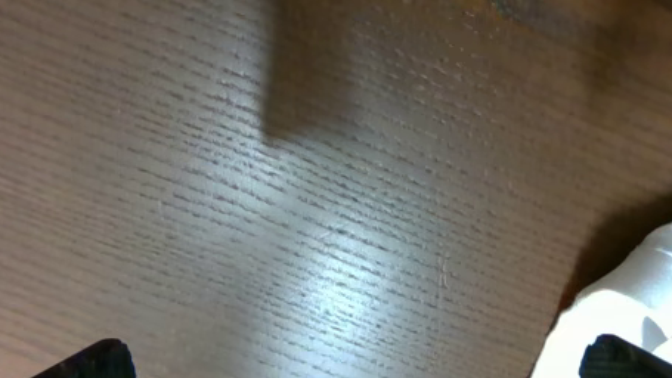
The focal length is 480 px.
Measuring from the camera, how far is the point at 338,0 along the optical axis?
121mm

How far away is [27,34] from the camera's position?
134mm

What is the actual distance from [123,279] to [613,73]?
0.166 meters

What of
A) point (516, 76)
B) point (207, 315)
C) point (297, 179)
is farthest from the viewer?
point (207, 315)

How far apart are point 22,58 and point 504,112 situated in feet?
0.440

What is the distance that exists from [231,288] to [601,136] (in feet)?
0.412

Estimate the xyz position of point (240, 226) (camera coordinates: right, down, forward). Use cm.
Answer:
(-3.0, 1.2, 15.5)

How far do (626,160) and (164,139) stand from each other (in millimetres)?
133

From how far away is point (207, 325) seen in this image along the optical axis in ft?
0.576

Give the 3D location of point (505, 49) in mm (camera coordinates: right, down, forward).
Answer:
(44, -36, 121)

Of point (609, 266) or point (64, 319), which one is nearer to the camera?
point (609, 266)

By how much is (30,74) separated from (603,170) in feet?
0.542

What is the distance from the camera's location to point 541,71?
123mm

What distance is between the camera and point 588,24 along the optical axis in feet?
0.382

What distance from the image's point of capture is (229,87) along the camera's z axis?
5.29 inches

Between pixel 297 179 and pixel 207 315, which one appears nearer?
pixel 297 179

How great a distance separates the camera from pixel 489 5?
117mm

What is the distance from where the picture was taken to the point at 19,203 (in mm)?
160

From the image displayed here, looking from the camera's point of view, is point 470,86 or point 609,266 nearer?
point 470,86

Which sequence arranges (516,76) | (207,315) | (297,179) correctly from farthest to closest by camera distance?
1. (207,315)
2. (297,179)
3. (516,76)

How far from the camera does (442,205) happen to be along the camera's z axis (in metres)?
0.144

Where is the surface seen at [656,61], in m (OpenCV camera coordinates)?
(0.082, -0.033, 0.118)
